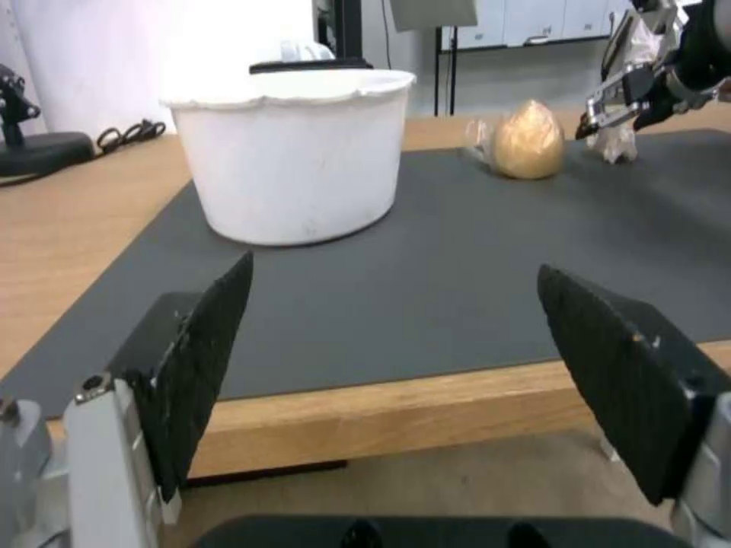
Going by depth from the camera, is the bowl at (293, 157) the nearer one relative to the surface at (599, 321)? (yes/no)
no
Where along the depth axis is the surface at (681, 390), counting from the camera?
I'd estimate 7.2 centimetres.
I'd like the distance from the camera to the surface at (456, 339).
Roughly 20.8 centimetres.
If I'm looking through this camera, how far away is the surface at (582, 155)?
Estimated at 47.5 centimetres.
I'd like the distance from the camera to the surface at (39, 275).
Looks like 28.9 centimetres.
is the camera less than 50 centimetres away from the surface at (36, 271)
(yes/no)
yes
